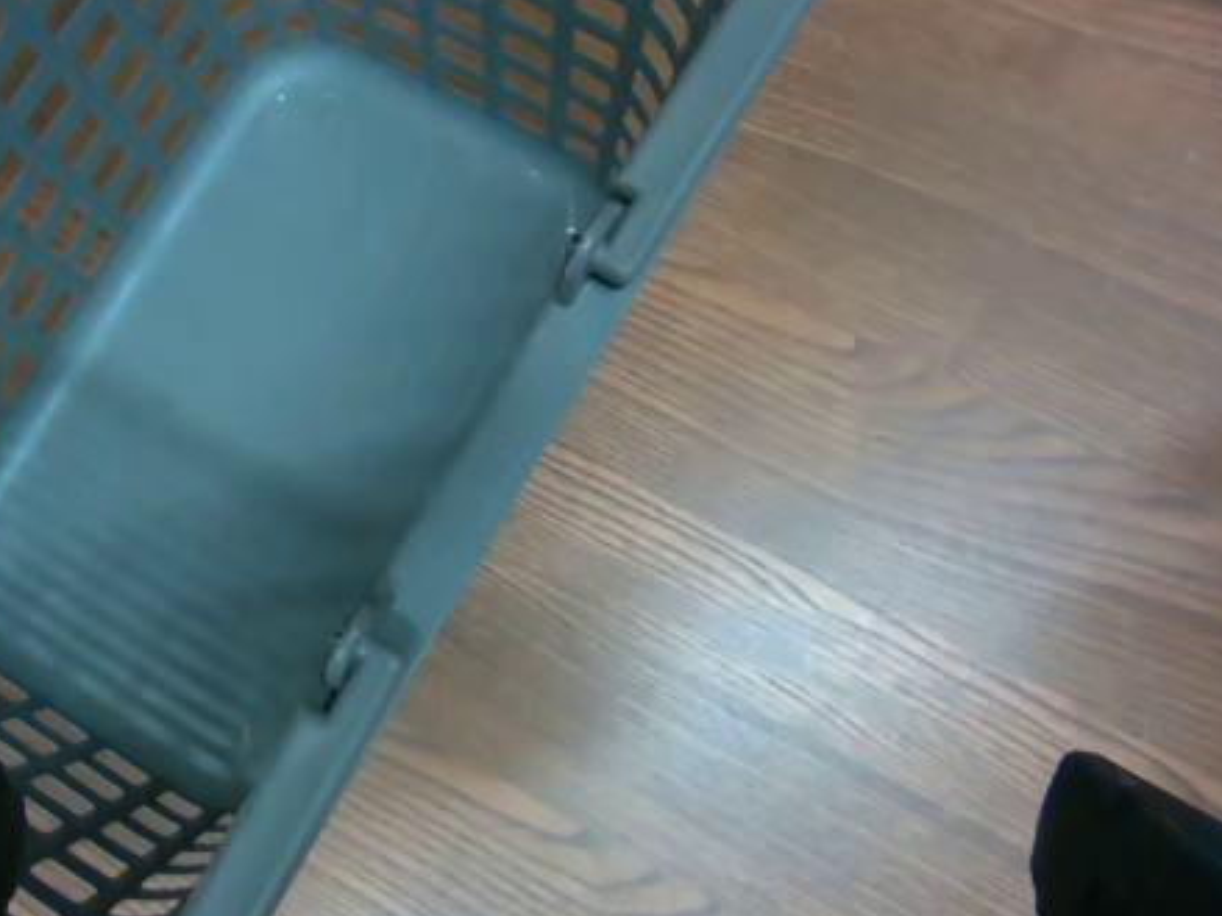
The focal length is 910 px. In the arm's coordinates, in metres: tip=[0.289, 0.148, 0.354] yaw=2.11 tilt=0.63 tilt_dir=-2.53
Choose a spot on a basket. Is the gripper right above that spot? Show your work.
Basket: at (123, 279)
Going straight down, the gripper lands at: (535, 682)
Error right in the image ≈ -0.216 m
Error up in the image ≈ 0.204 m
Image right, in the arm's axes = (cos(yaw), sin(yaw)) = (cos(2.11), sin(2.11)) = (-0.513, 0.858)
Image up, in the arm's axes = (-sin(yaw), cos(yaw)) = (-0.858, -0.513)
Move = error right * image right + error up * image up = -0.216 * (-0.513, 0.858) + 0.204 * (-0.858, -0.513) = (-0.064, -0.290) m
Goal = tip + move = (0.289, 0.148) + (-0.064, -0.290) = (0.225, -0.142) m
Distance to move = sqrt((-0.064)^2 + (-0.290)^2) = 0.297 m
Lined up (within 0.02 m)? 0.297 >= 0.02, so no
